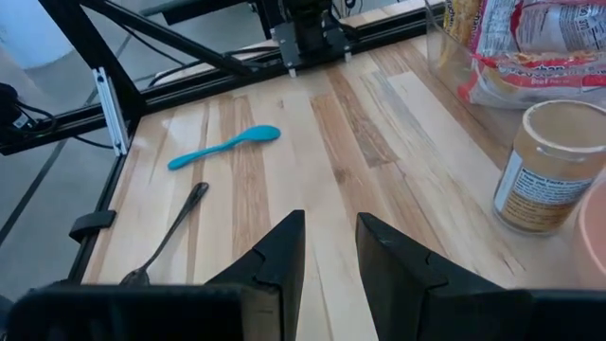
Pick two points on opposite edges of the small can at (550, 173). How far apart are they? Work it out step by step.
Actual size ≈ 11.4 cm
Endpoints: (529, 232), (578, 101)
Size in the image = √((578 − 529)² + (232 − 101)²) = 140 px
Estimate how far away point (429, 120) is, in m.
0.417
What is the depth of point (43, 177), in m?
2.110
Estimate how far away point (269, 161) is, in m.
0.430
